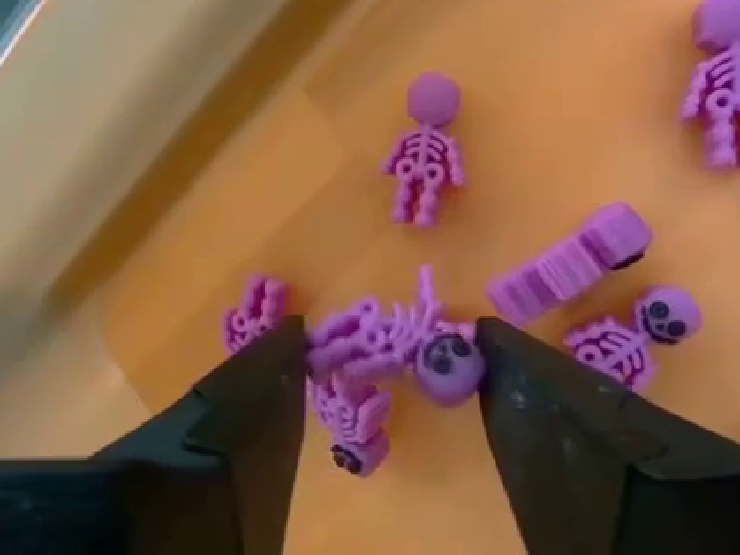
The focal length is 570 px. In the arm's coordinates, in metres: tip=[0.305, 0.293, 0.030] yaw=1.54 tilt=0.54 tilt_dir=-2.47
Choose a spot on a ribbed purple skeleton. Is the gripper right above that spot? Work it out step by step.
Ribbed purple skeleton: pixel (380, 343)
Where the gripper would land: (406, 336)
Error right in the image ≈ -0.005 m
Error up in the image ≈ -0.001 m
Image right, in the arm's axes = (cos(yaw), sin(yaw)) = (cos(1.54), sin(1.54)) = (0.031, 1.000)
Image up, in the arm's axes = (-sin(yaw), cos(yaw)) = (-1.000, 0.031)
Move = error right × image right + error up × image up = -0.005 × (0.031, 1.000) + (-0.001) × (-1.000, 0.031) = (0.001, -0.005) m
Target = tip + move = (0.305, 0.293) + (0.001, -0.005) = (0.306, 0.288) m
Length of the move = √(0.001² + (-0.005)²) = 0.005 m
Lined up (within 0.02 m)? 0.005 < 0.02, so yes
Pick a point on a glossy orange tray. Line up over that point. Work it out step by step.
Glossy orange tray: pixel (0, 255)
Where the gripper would land: (406, 336)
Error right in the image ≈ -0.099 m
Error up in the image ≈ 0.018 m
Image right, in the arm's axes = (cos(yaw), sin(yaw)) = (cos(1.54), sin(1.54)) = (0.031, 1.000)
Image up, in the arm's axes = (-sin(yaw), cos(yaw)) = (-1.000, 0.031)
Move = error right × image right + error up × image up = -0.099 × (0.031, 1.000) + 0.018 × (-1.000, 0.031) = (-0.021, -0.098) m
Target = tip + move = (0.305, 0.293) + (-0.021, -0.098) = (0.284, 0.195) m
Length of the move = √((-0.021)² + (-0.098)²) = 0.100 m
Lined up before the move (within 0.02 m)? 0.100 ≥ 0.02, so no
